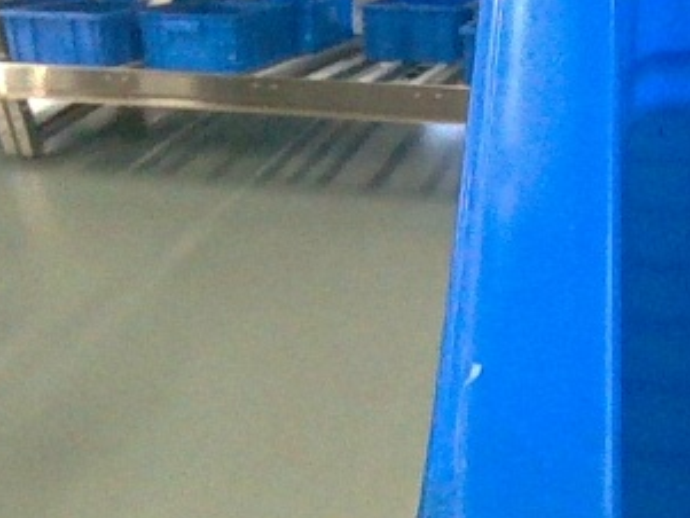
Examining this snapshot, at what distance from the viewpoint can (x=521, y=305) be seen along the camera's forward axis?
0.307ft

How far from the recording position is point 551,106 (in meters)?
0.110

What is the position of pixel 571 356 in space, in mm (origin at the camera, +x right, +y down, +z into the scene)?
(22, 10, 89)

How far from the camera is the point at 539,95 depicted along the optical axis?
11.1cm

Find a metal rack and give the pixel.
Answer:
(228,88)

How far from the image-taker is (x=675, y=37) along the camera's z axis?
0.287 meters

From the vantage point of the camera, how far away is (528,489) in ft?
0.267

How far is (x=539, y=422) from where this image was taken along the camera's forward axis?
0.281ft

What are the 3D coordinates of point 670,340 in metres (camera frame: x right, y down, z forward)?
(0.094, 0.023, 0.260)

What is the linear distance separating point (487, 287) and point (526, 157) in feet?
0.064

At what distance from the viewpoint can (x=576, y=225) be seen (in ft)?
0.323

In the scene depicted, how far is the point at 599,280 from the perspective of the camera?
3.67 inches
